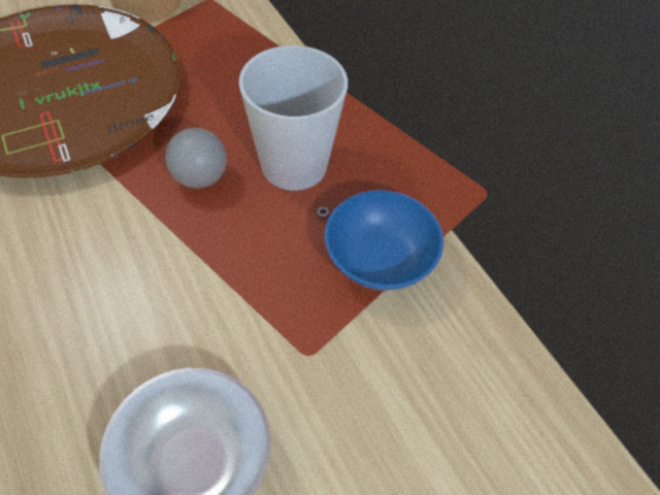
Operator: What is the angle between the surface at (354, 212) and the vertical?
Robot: 32 deg.
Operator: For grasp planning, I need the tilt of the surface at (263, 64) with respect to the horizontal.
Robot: 82 deg.
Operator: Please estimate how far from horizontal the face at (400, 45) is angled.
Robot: 90 deg.
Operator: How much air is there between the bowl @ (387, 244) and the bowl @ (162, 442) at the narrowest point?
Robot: 12.0 cm.
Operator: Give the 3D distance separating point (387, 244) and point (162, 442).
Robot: 24.3 cm.
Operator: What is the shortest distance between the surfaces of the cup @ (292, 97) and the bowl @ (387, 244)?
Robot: 4.4 cm.
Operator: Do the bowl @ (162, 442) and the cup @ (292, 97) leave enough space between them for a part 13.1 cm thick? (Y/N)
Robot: Y.
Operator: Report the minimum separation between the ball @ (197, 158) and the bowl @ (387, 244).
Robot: 10.9 cm.
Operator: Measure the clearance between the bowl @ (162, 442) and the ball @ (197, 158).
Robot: 17.8 cm.
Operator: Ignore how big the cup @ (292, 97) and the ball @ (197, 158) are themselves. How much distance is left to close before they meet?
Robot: 2.7 cm.
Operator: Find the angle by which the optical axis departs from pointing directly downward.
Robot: 34 deg.
